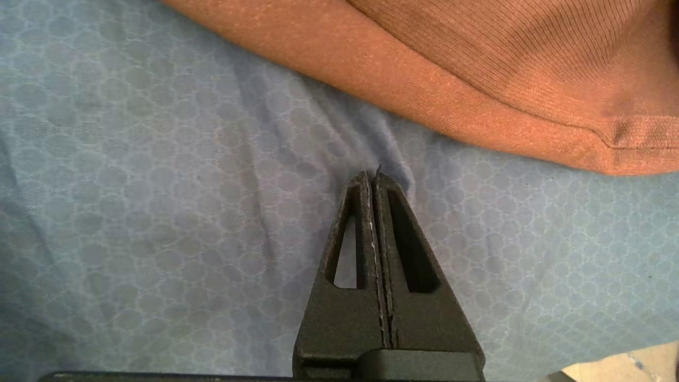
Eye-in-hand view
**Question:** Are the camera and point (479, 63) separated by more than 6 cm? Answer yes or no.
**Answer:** Yes.

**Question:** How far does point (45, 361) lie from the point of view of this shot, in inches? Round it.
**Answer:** 4 in.

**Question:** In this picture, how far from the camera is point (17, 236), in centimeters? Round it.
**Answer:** 10 cm.

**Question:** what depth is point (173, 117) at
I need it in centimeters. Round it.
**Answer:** 11 cm.

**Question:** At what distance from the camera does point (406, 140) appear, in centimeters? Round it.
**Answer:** 13 cm.

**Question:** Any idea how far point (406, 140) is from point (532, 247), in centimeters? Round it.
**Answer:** 7 cm.

